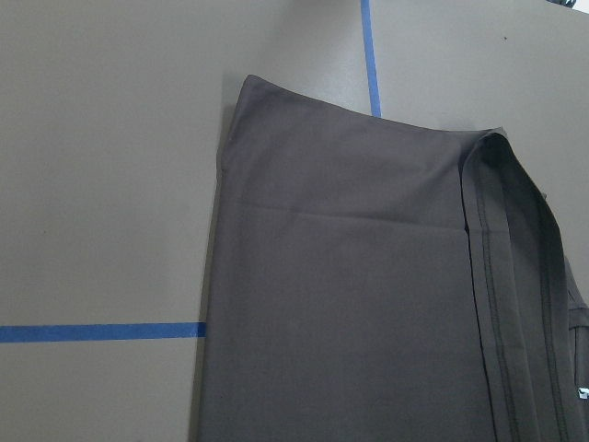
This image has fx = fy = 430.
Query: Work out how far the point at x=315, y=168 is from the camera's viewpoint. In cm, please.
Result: 36.5
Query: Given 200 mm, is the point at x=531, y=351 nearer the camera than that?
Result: nope
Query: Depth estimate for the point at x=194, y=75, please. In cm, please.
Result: 35.5
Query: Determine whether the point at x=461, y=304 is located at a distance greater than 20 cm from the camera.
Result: yep
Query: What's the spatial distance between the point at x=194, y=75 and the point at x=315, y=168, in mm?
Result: 126
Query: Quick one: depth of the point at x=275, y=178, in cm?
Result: 35.0
